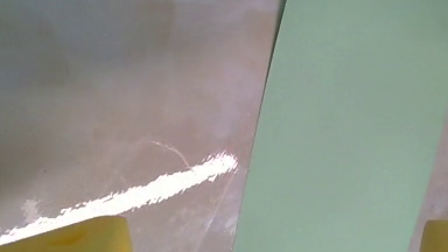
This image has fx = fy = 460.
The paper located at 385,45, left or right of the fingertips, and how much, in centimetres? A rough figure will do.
Something like 4 cm right.
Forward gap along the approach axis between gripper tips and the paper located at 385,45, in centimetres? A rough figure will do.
Estimated 10 cm.
